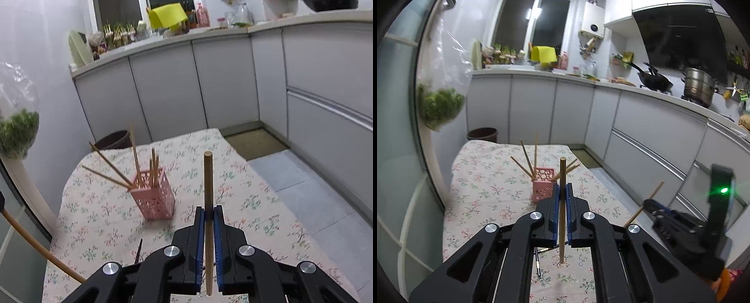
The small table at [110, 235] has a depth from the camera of 42.6 cm.
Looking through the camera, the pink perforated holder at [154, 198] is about 40.5 cm away.
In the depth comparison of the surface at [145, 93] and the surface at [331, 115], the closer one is the surface at [331, 115].
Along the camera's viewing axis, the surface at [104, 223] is 46.9 cm out.
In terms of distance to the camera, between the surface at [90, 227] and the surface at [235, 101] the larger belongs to the surface at [235, 101].
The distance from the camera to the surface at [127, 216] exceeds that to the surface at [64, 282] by 16.4 cm.
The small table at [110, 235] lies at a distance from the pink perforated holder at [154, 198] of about 16.1 cm.
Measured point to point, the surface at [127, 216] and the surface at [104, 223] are 7.0 cm apart.
